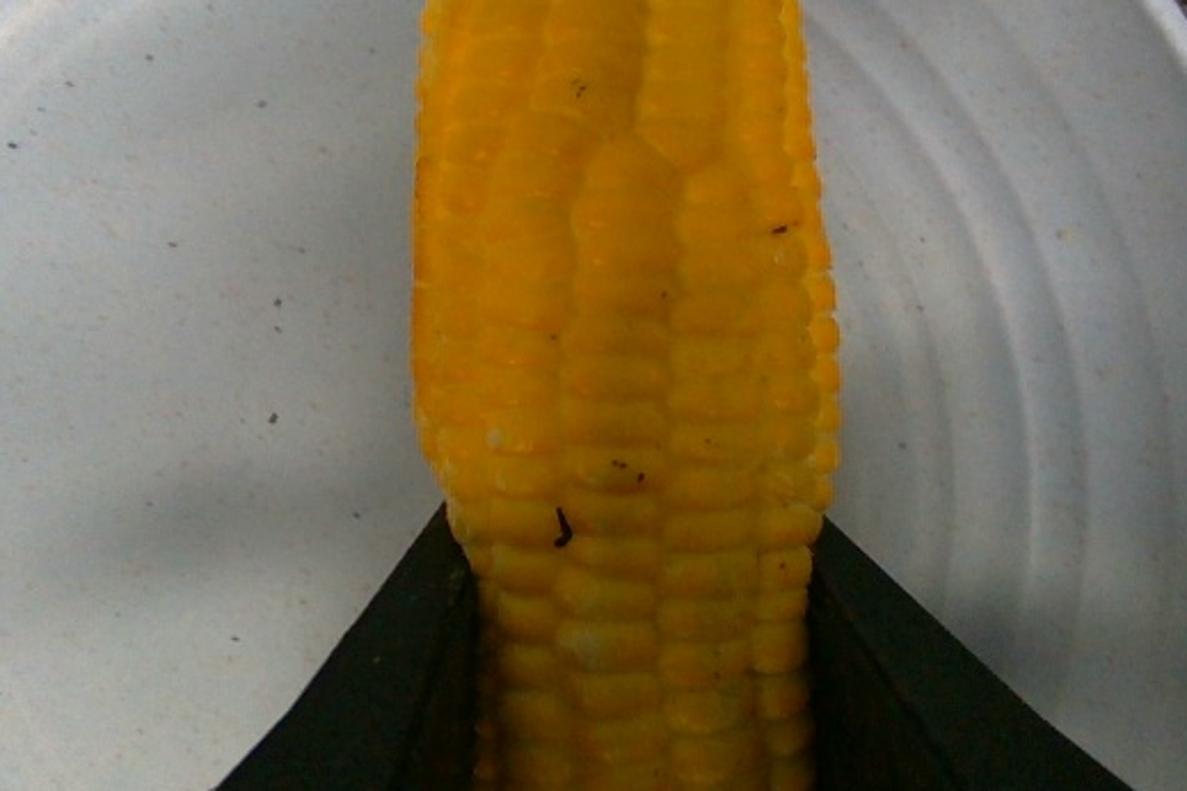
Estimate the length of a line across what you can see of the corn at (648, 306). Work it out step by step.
Physical size ≈ 3.9 cm
Edge pixels: (415, 306), (831, 306)
Size in pixels = 831 - 415 = 416 px
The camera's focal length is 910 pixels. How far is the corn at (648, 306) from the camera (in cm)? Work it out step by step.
Distance from the camera = focal length * physical size / size in pixels = 910 * 3.9 / 416 = 8.5 cm
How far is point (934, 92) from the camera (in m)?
0.118
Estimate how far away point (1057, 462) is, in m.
0.115
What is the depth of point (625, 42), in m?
0.081
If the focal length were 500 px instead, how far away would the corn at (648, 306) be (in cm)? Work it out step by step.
Distance from the camera = focal length * physical size / size in pixels = 500 * 3.9 / 416 = 4.7 cm
